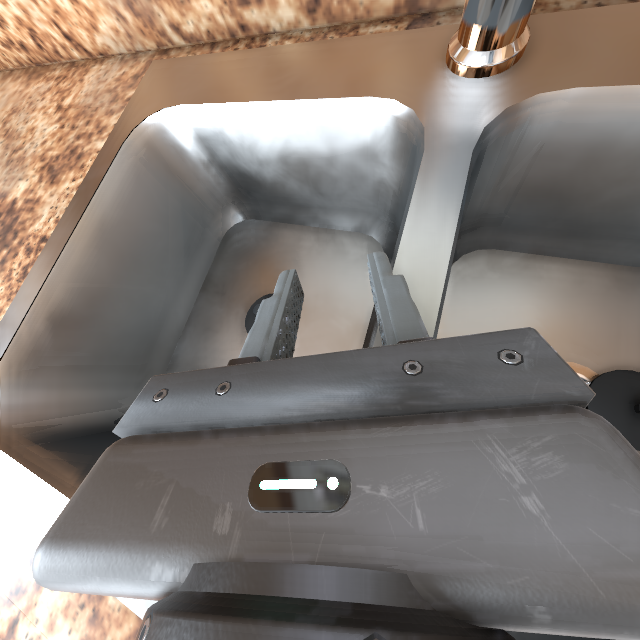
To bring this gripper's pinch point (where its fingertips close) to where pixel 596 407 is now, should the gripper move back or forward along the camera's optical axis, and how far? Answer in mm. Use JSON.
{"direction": "forward", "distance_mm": 112}

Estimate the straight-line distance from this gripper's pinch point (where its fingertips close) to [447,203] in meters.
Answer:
0.108

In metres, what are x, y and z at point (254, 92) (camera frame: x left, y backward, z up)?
(0.072, -0.269, 0.250)

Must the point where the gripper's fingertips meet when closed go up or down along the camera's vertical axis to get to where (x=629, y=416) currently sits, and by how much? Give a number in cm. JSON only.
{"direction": "down", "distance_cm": 12.6}

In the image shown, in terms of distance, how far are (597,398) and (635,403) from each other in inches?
1.16

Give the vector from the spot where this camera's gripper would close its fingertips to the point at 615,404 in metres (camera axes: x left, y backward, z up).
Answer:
(-0.302, -0.107, -0.116)

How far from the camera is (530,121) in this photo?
200mm

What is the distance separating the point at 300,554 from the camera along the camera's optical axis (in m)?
0.037

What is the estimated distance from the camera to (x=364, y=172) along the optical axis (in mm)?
299

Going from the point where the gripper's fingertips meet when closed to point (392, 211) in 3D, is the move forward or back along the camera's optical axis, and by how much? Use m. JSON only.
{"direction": "forward", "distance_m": 0.176}

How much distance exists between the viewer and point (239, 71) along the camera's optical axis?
0.286 m

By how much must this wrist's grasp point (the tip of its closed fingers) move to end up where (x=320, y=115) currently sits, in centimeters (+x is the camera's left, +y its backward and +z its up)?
(0.8, -10.1, 18.3)

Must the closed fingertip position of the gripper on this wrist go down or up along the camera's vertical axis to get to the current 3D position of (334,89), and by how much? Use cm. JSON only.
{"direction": "up", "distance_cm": 19.9}

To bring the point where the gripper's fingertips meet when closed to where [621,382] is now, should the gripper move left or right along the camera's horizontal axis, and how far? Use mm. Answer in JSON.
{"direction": "right", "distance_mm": 314}

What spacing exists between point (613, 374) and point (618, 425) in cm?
5.3

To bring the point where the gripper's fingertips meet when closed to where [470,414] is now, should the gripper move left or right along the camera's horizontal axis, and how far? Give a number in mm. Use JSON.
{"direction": "right", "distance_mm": 21}

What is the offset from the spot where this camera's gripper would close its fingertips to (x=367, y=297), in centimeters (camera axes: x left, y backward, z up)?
(-6.1, -20.8, 0.6)

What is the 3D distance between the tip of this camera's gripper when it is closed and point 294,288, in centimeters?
2.8

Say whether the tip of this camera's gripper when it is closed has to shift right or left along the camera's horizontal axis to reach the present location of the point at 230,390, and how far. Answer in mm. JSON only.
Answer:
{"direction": "left", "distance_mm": 33}

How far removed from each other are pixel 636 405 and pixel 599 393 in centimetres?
2.8
